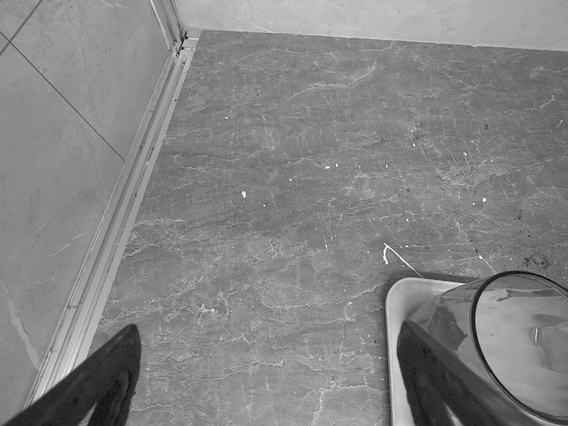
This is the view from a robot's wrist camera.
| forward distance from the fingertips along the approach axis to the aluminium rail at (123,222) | 268 mm. |
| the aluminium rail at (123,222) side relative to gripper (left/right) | Left. |
